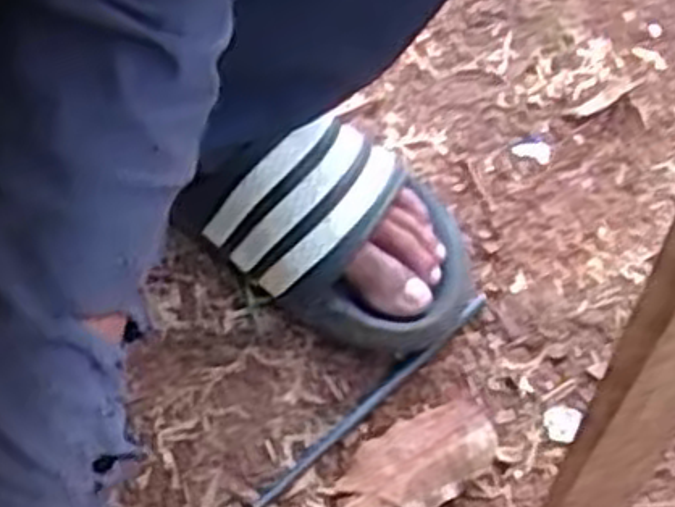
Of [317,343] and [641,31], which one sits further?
[641,31]

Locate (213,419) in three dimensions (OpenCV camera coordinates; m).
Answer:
(-0.064, 0.085, 0.564)

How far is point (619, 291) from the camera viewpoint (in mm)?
660

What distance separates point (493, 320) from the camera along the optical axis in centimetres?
63.5

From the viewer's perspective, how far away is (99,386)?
391 millimetres

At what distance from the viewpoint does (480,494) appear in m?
0.571

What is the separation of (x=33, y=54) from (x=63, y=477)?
0.151m

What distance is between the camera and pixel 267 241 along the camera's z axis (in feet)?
1.960

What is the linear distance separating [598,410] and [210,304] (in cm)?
25.3

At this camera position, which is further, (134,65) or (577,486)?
(577,486)

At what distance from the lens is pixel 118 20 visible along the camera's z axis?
1.242ft

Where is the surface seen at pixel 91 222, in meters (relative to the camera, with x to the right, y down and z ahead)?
(-0.087, -0.011, 0.386)

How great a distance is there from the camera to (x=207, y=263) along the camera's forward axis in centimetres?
61.7

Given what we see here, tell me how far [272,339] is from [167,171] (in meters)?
0.215

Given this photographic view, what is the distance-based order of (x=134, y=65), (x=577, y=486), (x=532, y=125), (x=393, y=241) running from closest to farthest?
(x=134, y=65)
(x=577, y=486)
(x=393, y=241)
(x=532, y=125)

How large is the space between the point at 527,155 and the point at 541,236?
0.063 meters

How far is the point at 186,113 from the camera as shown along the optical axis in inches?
15.39

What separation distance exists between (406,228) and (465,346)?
0.075 m

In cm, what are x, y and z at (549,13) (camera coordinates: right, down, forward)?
(14.9, -16.9, 79.3)

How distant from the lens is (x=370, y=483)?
556 mm

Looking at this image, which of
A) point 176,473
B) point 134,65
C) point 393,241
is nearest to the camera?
point 134,65

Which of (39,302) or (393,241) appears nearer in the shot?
(39,302)
